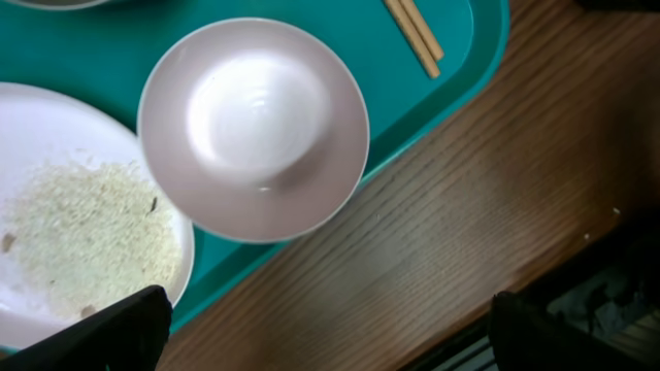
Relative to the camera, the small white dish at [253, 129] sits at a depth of 22 centimeters.
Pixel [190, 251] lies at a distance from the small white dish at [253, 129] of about 9 centimeters.
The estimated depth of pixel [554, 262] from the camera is 29 centimeters.
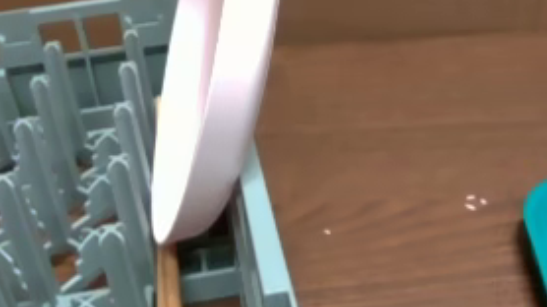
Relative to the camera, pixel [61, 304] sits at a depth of 31 centimeters.
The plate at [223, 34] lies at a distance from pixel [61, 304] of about 17 centimeters.
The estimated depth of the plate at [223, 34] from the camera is 22 centimeters.
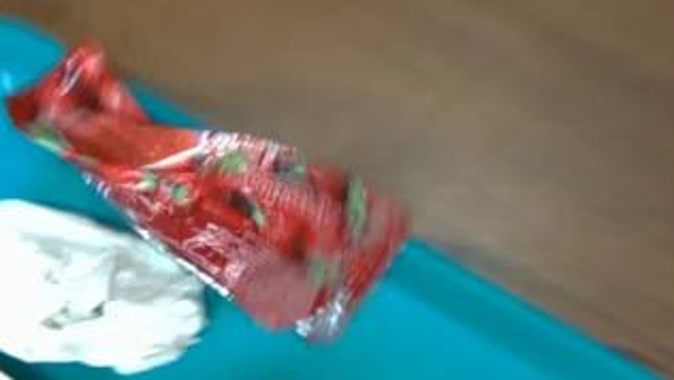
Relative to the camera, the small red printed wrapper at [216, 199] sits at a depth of 22 centimeters.
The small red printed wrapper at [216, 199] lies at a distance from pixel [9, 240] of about 7 centimeters.
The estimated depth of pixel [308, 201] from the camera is 22 centimeters.
